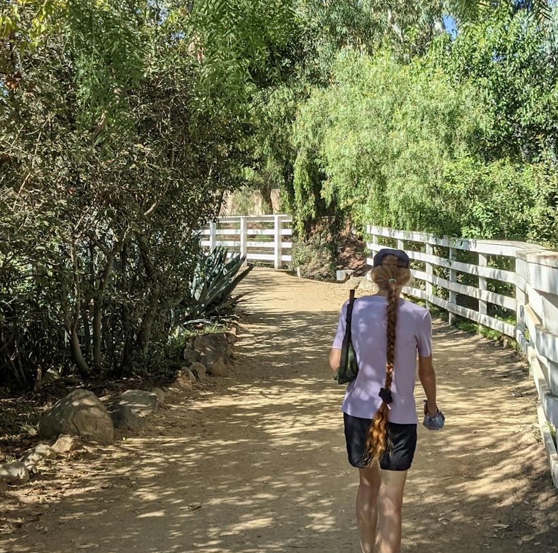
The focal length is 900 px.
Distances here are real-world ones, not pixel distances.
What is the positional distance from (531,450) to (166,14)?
5.38 m

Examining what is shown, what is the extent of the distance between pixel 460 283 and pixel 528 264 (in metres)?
7.14

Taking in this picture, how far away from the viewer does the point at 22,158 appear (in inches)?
292

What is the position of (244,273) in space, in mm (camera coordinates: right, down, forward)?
(-547, -46, 14109)

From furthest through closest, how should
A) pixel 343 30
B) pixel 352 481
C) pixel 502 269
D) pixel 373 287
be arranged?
pixel 343 30, pixel 373 287, pixel 502 269, pixel 352 481

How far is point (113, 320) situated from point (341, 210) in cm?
1602

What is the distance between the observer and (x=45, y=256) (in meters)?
7.98

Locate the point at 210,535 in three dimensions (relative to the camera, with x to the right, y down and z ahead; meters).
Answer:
(-0.42, 1.57, 5.52)

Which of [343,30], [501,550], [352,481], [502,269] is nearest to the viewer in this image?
[501,550]

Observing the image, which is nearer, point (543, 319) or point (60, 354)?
point (543, 319)

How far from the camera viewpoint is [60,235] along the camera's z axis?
818 cm

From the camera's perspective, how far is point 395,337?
433cm

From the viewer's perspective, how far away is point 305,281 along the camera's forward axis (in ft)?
68.0

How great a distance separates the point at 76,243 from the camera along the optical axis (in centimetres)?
852

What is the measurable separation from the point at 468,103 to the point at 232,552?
11510 millimetres

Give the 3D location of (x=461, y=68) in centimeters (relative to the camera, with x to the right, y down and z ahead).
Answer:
(330, -376, 1617)

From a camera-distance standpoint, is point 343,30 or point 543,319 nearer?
point 543,319

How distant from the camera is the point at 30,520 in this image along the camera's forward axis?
588cm

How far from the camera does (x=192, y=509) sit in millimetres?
6032

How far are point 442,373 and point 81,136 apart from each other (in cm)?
462

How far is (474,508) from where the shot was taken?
5.72m

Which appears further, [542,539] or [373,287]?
[373,287]

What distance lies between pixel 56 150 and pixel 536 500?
4.78m
